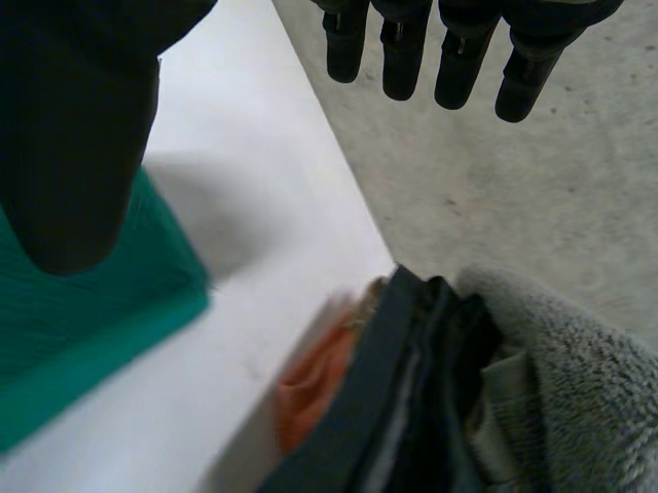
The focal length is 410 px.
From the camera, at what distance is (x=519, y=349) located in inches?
7.00

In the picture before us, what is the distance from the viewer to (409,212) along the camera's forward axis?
574 mm

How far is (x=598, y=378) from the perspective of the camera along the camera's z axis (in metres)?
0.138

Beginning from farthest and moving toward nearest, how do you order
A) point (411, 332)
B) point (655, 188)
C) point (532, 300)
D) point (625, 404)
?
point (655, 188), point (411, 332), point (532, 300), point (625, 404)

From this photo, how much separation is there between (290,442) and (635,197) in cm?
49.8

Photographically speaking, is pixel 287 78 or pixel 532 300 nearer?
pixel 532 300

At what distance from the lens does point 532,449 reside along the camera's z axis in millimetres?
150

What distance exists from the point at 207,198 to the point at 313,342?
130mm

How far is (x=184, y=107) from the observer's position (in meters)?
0.272

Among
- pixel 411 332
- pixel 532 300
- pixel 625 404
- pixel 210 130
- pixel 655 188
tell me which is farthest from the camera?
pixel 655 188

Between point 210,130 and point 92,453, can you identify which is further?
point 210,130

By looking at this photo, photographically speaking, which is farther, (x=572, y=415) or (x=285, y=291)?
(x=285, y=291)

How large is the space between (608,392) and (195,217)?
211 mm

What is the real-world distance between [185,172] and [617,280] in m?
0.534

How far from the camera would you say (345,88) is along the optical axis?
1.840ft

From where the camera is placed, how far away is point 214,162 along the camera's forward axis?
27.9 cm

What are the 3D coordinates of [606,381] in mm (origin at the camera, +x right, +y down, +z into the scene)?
(95, 47, 136)

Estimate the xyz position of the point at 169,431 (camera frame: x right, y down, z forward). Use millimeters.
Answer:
(-67, 81, 172)

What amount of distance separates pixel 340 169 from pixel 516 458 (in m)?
0.429

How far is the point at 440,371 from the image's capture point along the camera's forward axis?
0.199m

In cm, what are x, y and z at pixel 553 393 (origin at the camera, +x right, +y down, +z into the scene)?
(8.3, 5.5, 14.7)

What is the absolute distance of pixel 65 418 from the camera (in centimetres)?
14.0

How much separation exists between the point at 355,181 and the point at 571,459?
0.479m
